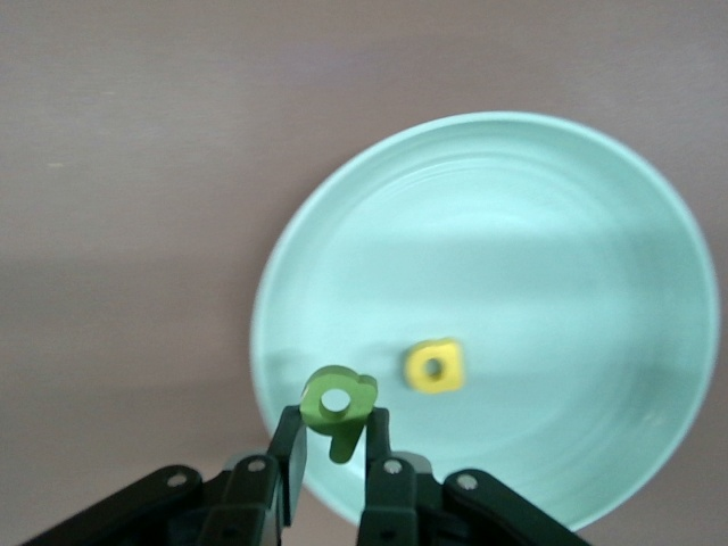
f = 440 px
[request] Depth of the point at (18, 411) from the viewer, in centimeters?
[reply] 21.7cm
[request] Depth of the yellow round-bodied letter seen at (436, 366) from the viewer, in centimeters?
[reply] 21.0cm
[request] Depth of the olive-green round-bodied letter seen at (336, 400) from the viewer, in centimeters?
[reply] 15.8cm
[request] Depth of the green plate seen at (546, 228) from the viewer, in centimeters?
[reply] 20.1cm
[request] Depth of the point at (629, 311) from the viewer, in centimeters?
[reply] 20.6cm
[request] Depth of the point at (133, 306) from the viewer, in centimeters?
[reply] 20.8cm
